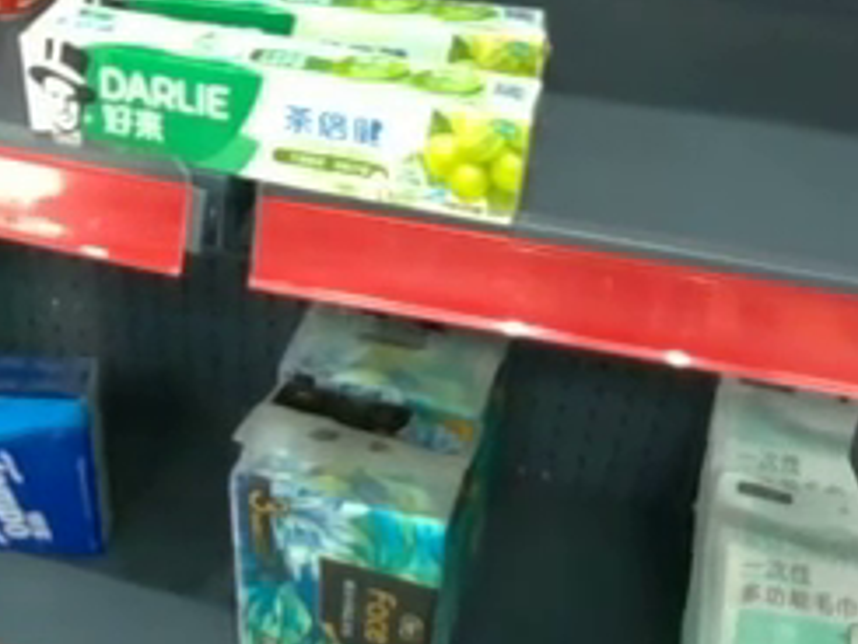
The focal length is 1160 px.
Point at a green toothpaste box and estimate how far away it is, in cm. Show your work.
Position in the image: (267, 106)
Opposite edges: (25, 67), (525, 152)
Apparent size = √((525 − 25)² + (152 − 67)²) = 507 px
Real size ≈ 21.7 cm
Distance from the camera = focal length × real size ÷ apparent size = 1160 × 21.7 ÷ 507 = 49.6 cm
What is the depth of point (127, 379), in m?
1.007
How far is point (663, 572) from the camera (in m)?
0.890
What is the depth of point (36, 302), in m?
0.981
